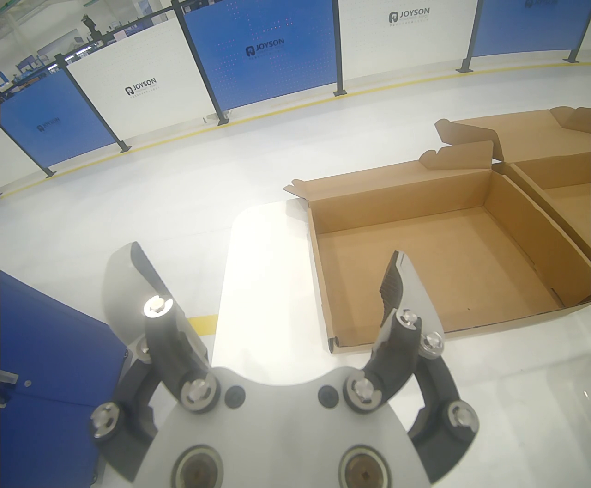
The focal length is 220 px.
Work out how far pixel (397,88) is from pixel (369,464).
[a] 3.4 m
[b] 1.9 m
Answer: a
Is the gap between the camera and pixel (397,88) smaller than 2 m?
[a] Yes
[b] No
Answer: b
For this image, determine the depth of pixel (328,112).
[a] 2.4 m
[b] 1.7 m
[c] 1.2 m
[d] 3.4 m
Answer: a
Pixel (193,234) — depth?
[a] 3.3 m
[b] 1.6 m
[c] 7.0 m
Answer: b
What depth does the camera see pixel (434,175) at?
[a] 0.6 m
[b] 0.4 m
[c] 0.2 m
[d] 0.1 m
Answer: b
